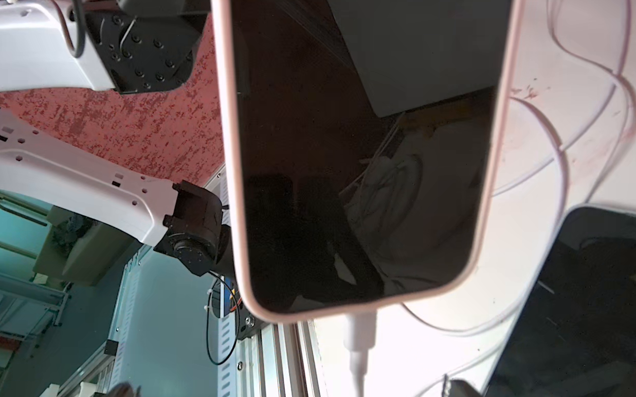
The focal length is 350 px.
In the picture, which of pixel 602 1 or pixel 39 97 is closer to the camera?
pixel 602 1

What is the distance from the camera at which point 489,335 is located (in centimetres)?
25.9

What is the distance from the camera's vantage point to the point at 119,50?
0.22 metres

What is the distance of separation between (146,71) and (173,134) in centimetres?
49.3

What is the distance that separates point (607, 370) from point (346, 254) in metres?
0.20

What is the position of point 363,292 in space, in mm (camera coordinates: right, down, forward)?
(13, 26, 103)

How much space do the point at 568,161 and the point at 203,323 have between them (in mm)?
486

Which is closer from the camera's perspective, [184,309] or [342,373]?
[342,373]

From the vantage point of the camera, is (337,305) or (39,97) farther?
(39,97)

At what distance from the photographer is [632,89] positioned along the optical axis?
26.9cm

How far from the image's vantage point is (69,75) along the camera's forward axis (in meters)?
0.23

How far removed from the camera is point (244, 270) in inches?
3.57

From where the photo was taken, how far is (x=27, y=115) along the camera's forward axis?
605 mm

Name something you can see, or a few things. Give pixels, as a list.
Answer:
- white plug [359, 331]
- white charging cable [357, 384]

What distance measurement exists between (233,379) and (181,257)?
0.16 metres

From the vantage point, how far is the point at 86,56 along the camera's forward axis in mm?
220

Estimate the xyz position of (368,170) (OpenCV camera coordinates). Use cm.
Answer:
(1.3, -0.7, 9.6)

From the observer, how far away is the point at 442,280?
11.0 centimetres
